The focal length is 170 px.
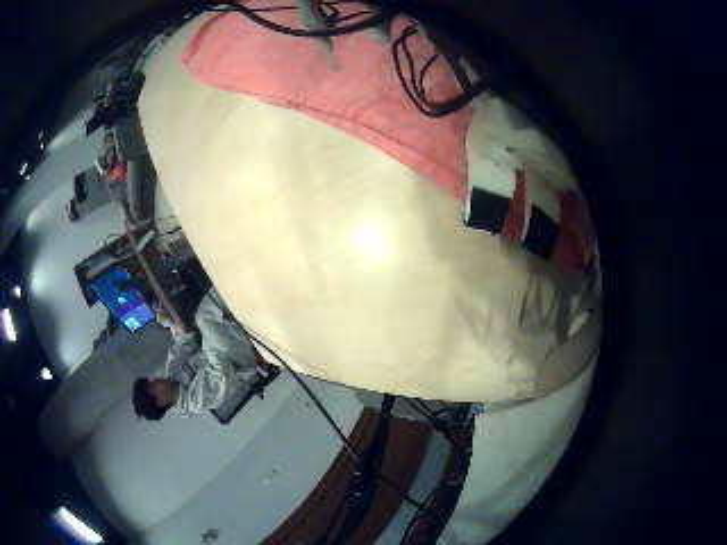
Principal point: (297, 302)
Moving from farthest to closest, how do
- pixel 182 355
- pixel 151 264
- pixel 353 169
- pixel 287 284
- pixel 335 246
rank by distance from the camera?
1. pixel 182 355
2. pixel 151 264
3. pixel 287 284
4. pixel 335 246
5. pixel 353 169

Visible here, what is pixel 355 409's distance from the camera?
1349 mm

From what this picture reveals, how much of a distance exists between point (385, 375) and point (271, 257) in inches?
6.68

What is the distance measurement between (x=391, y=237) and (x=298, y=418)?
1.874 meters

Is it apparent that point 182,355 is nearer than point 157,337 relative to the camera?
Yes

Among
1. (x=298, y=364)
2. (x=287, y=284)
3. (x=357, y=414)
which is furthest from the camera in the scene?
(x=357, y=414)

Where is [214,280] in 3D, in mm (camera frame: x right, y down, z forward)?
(-149, -39, 287)

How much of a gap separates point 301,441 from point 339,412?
0.449 meters

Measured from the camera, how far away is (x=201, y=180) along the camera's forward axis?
157 millimetres

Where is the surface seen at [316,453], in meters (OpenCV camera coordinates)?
(0.160, 1.230, 1.086)

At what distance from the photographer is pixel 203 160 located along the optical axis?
13.5 cm

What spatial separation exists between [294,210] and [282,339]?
184mm

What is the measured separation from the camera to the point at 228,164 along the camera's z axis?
123mm

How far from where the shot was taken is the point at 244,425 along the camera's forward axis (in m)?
1.575

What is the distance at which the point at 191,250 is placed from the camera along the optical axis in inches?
36.37

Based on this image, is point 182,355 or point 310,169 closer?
point 310,169

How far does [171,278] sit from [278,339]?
2.056 m

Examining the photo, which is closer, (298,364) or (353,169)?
(353,169)

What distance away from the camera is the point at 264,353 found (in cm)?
34.0

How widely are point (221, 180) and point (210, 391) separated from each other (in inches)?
42.01

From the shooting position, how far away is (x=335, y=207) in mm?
99

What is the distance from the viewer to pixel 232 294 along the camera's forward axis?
0.270m

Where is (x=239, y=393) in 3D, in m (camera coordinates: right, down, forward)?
(-0.484, 0.776, 1.283)
